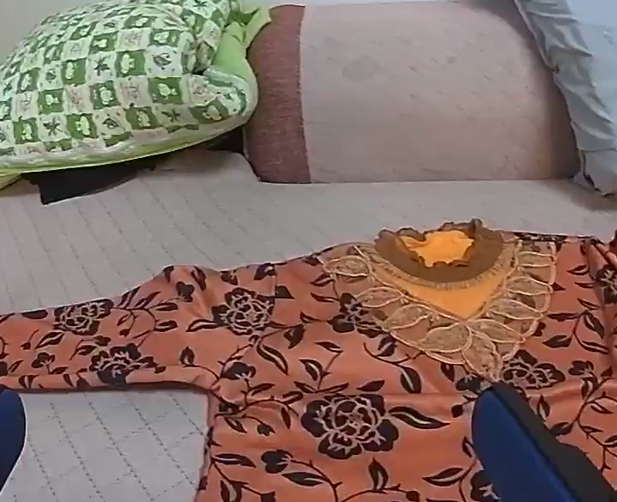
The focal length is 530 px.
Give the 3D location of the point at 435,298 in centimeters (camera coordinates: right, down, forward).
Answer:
(13.0, 4.8, 52.5)

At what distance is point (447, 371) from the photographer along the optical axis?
451 mm

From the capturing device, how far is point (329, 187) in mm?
772

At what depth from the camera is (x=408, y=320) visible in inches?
19.71

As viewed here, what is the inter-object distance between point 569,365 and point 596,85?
382 millimetres

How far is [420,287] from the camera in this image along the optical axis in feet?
1.765

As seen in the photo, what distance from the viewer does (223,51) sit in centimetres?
75.8

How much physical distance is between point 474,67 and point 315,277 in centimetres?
43.3

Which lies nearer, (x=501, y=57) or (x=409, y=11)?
(x=501, y=57)

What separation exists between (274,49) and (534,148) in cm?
43.6

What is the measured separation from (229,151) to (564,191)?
1.758 ft

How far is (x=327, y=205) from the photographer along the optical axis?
2.385ft

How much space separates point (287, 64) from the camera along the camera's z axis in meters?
0.772

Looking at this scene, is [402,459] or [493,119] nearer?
[402,459]

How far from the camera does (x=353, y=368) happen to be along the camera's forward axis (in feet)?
1.520

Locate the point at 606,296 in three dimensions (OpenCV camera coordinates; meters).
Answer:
(0.323, 0.050, 0.503)

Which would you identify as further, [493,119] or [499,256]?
[493,119]

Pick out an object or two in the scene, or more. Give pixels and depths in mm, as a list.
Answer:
- pink bolster (411, 93): 744 mm
- pale quilted seat (73, 289): 589 mm
- green checked cushion (111, 75): 637 mm
